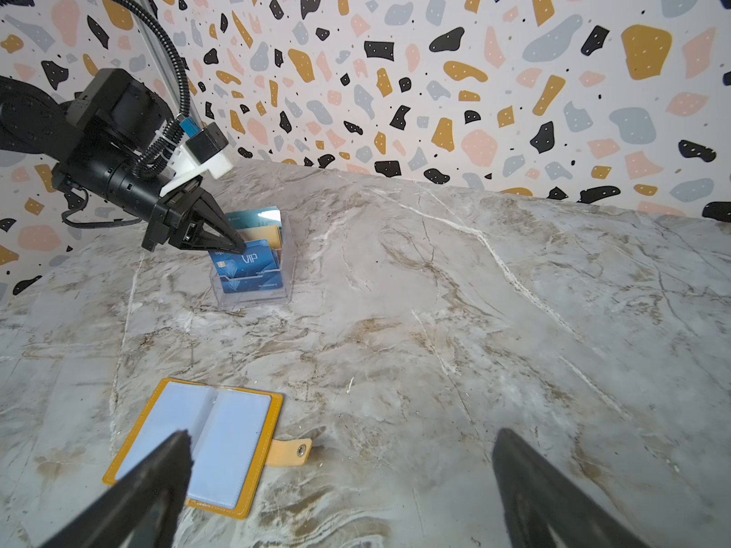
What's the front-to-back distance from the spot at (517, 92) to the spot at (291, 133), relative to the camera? 21.1 cm
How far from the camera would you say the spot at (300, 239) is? 51.1 cm
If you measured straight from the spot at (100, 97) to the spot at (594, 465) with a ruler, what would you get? 56.7 cm
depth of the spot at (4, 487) 29.1 cm
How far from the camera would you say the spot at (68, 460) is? 30.4 cm
